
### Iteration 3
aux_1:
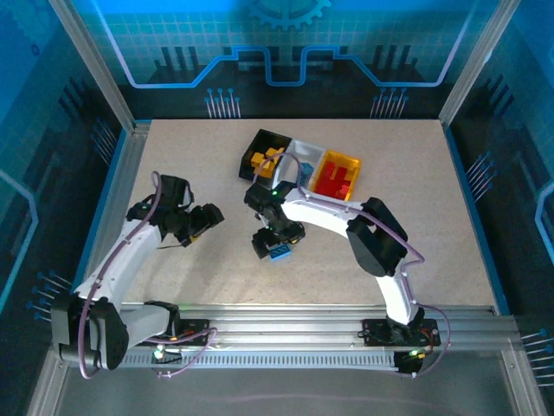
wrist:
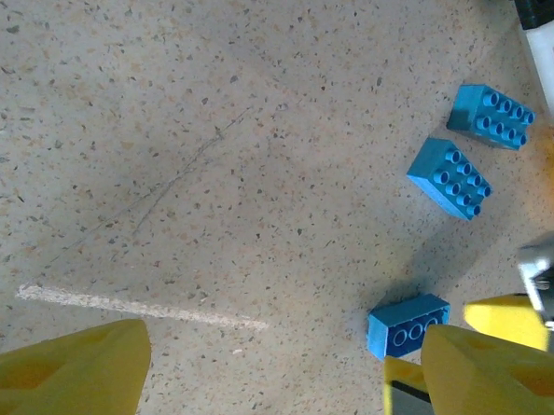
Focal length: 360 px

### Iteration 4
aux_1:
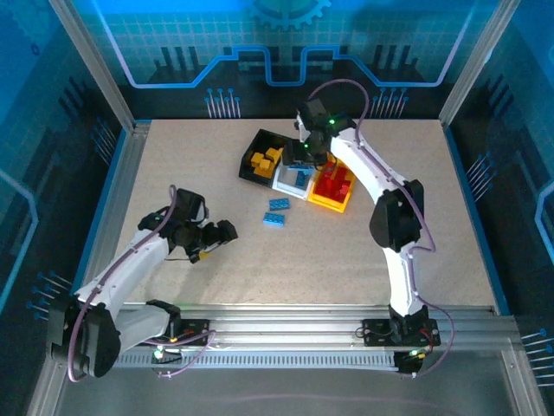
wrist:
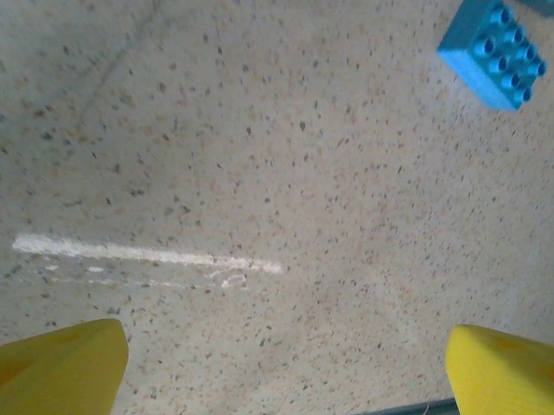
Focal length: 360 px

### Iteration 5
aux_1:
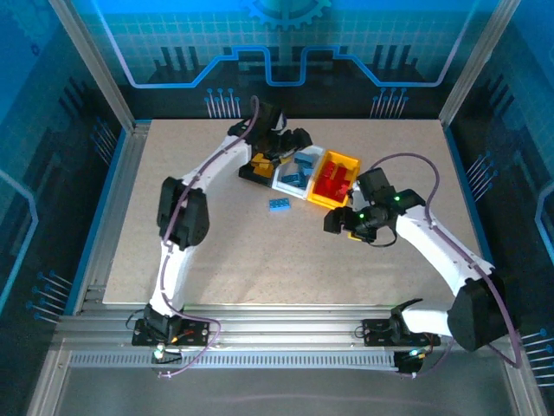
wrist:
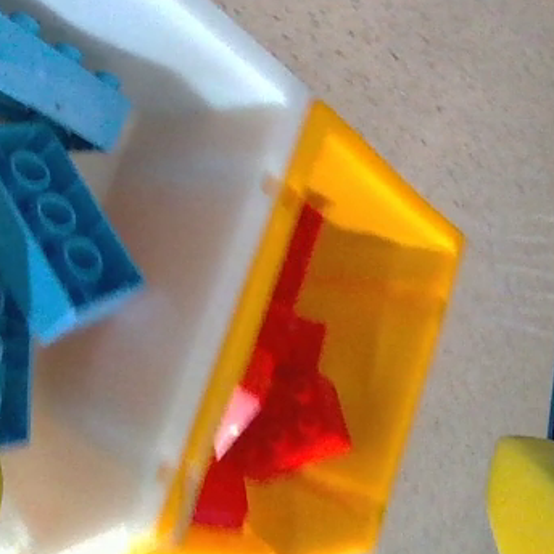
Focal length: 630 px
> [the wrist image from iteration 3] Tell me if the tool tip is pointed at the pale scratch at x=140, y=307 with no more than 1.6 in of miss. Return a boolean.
False
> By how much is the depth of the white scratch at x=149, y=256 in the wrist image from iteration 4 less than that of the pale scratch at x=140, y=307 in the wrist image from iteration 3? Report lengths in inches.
1 in.
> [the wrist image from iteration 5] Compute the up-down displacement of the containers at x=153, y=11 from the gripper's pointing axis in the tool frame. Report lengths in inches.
2 in up.
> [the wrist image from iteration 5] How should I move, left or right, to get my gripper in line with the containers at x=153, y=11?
Left.
